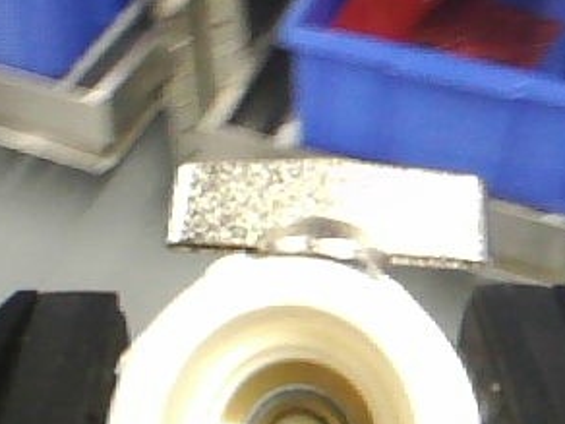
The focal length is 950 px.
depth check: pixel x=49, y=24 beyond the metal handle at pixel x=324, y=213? Yes.
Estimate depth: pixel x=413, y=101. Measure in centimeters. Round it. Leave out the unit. 102
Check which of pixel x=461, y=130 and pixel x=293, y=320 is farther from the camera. pixel x=461, y=130
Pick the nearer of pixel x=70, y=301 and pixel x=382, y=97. pixel x=70, y=301
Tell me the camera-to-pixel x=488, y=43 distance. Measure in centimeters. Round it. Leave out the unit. 119
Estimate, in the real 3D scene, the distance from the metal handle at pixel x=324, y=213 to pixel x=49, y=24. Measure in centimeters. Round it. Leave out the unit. 91
